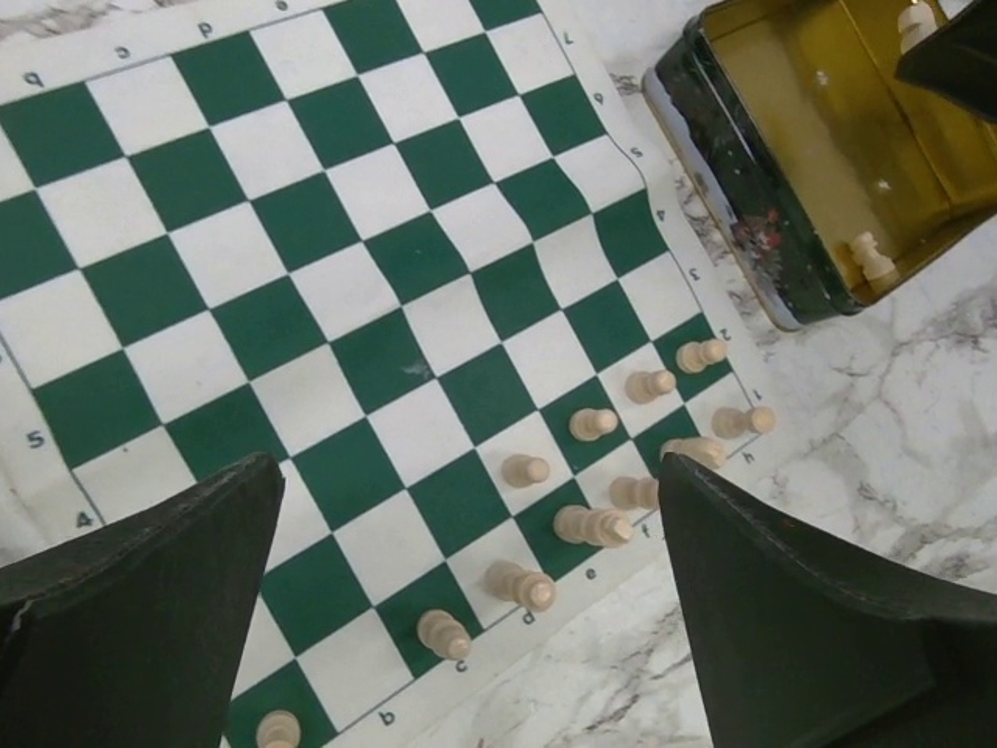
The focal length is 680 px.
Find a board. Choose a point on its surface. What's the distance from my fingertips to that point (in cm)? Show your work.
Where the fingertips would meet: at (466, 467), depth ≈ 14.9 cm
Board: at (288, 229), depth ≈ 30.3 cm
Forward = object depth - fingertip depth = 30.3 - 14.9 = 15.4 cm
Right of the fingertips ≈ -8.8 cm
Down from the fingertips ≈ -8.7 cm
Straight-line distance = √(forward² + right² + down²) = √(15.4² + (-8.8)² + (-8.7)²) = 19.8 cm
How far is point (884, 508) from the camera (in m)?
0.388
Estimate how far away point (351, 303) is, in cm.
30.6
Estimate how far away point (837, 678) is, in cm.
7.2
